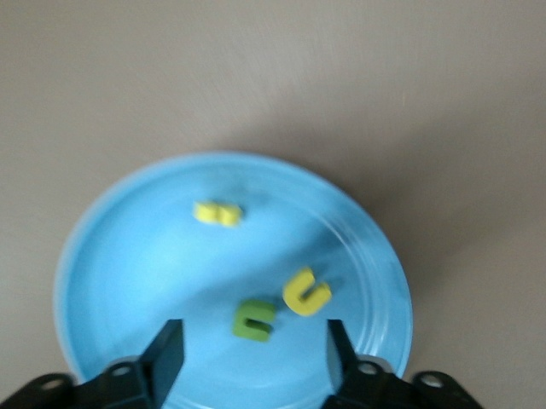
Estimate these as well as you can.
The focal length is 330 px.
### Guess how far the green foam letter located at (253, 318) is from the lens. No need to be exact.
198 mm

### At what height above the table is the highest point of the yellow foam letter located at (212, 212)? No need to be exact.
21 mm

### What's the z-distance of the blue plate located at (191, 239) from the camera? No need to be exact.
195 mm

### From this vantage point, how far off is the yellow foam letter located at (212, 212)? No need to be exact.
176 mm

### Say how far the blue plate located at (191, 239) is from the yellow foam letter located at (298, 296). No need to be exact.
71 mm

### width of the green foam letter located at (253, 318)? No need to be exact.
22 mm

